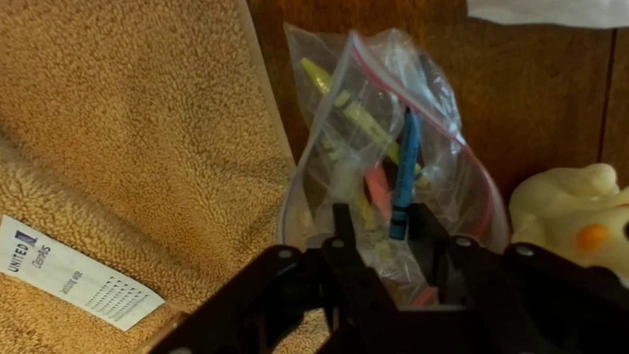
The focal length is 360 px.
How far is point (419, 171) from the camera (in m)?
0.18
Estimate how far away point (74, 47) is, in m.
0.16
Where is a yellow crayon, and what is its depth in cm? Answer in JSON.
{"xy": [355, 112], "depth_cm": 17.0}
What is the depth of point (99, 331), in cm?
22.1
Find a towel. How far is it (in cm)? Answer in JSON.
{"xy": [147, 166], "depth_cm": 18.3}
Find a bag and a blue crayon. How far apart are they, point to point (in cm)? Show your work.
Bag: pixel (387, 82), depth ≈ 16.1 cm
Blue crayon: pixel (409, 146), depth ≈ 16.9 cm
Difference across the image ≈ 3.0 cm
Depth difference = 16.9 - 16.1 = 0.8 cm
Distance = √(difference across the image² + depth difference²) = √(3.0² + 0.8²) = 3.1 cm
